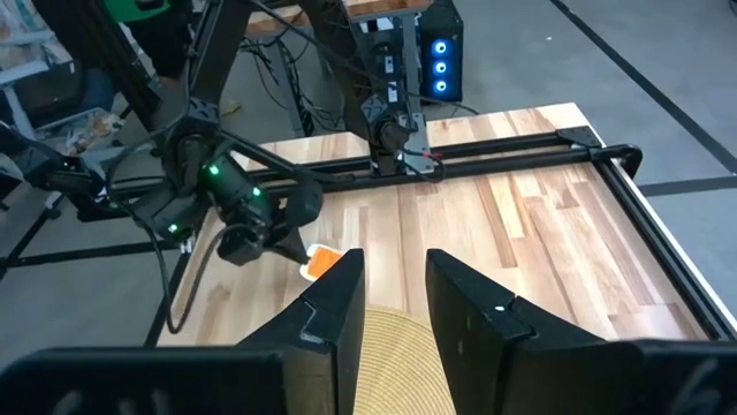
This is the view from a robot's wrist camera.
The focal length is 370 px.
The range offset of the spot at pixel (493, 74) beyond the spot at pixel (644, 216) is 2.01 meters.
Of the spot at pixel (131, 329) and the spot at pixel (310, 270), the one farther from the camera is the spot at pixel (131, 329).
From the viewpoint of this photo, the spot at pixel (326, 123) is 2.07 meters away.
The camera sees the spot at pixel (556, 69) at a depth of 2.50 meters.
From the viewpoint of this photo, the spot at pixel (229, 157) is 0.48 meters away.
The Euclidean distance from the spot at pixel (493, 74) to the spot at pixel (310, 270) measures 2.42 meters.
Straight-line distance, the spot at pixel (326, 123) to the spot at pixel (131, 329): 1.34 meters.
